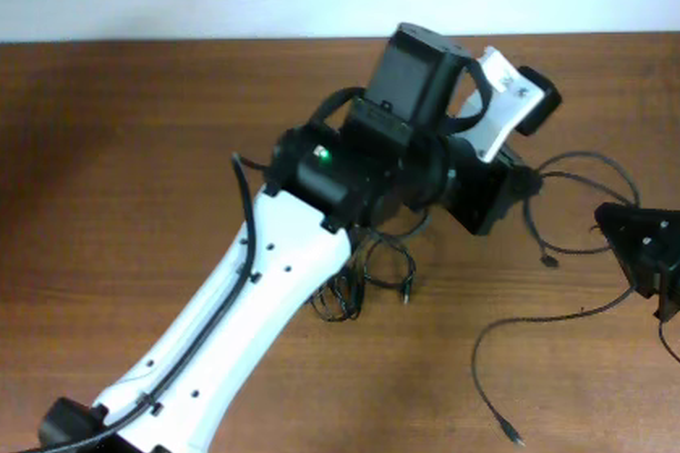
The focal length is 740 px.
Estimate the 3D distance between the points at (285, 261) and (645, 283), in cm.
32.3
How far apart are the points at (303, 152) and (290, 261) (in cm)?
7.4
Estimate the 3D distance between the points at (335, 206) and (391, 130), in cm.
8.2
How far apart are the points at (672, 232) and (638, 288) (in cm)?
5.7
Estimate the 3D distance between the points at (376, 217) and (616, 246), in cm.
26.1
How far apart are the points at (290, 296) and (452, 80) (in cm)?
19.2
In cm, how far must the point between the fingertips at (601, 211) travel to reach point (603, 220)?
1.5
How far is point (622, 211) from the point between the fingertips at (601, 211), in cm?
2.0
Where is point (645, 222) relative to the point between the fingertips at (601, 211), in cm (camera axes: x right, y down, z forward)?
3.1, 1.2, -2.4
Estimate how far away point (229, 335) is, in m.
0.441
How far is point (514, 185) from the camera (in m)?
0.580
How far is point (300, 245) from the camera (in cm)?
45.8
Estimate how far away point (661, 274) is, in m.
0.579
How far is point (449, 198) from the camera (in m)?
0.590
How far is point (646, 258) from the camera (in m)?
0.585
